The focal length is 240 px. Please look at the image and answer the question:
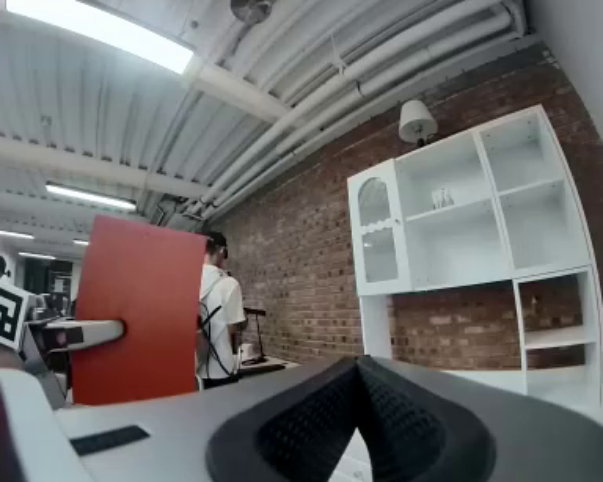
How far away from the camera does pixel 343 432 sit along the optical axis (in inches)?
3.43

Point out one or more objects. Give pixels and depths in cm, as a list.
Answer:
- book (138, 306): 31.0 cm
- shelf (478, 220): 93.7 cm

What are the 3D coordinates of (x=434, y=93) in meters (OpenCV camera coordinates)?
(0.830, -0.998, 1.259)

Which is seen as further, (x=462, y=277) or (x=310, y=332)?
(x=310, y=332)

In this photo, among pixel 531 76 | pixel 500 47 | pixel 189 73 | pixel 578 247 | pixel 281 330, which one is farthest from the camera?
pixel 281 330

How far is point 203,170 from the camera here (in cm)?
311.5

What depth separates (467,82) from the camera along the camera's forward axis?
1.085 meters

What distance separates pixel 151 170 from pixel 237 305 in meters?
2.586

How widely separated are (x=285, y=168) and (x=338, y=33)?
1.341 metres

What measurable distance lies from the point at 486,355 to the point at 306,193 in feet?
5.843

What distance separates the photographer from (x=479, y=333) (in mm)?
907

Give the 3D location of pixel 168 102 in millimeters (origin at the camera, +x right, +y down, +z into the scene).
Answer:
(-1270, -1248, 1979)

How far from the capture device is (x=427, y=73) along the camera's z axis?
1.149m

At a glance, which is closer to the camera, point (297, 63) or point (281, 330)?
point (297, 63)

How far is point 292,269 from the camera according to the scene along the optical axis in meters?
2.107

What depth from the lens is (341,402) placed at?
0.088 metres

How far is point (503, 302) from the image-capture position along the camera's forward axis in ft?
2.764

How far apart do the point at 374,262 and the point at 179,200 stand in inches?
142.16
